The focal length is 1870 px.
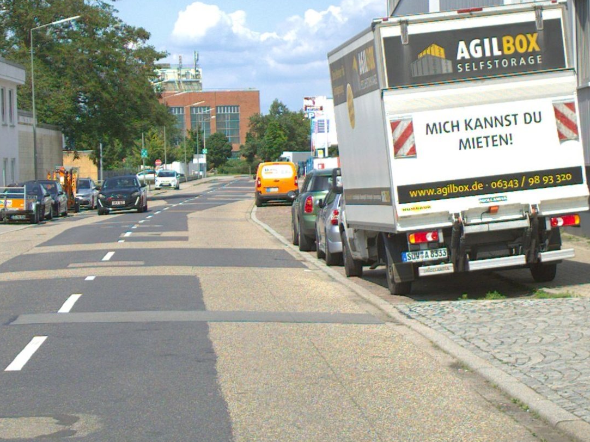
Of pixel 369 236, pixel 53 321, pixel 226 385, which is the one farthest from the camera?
pixel 369 236

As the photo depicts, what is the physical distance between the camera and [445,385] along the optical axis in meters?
13.6

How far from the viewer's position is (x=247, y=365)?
14.7m

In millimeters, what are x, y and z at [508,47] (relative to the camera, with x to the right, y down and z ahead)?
(2432, -1968, 21384)

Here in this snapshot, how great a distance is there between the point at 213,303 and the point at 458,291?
11.8 ft

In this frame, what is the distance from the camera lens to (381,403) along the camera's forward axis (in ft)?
41.0

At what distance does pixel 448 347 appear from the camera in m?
16.5

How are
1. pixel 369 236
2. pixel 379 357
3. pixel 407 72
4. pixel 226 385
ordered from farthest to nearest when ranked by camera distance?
pixel 369 236 > pixel 407 72 > pixel 379 357 > pixel 226 385

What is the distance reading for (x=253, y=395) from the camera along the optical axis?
12.5m

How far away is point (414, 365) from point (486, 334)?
2.42 m

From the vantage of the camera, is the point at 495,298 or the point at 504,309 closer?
the point at 504,309

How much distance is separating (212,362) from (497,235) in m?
8.85

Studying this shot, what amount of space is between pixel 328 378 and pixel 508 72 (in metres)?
8.41

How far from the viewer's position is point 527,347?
620 inches

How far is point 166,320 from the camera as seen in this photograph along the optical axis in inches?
737

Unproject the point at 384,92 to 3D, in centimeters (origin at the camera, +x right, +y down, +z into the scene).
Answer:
(107, -153, 2252)

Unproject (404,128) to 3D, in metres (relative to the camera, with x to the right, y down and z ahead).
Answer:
(1.23, -1.04, 21.03)

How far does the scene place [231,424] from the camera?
11.2m

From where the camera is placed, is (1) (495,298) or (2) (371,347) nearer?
(2) (371,347)

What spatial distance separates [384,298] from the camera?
22.8 meters

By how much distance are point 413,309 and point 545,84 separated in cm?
303

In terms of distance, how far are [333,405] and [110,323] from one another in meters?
6.76

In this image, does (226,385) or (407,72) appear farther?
(407,72)
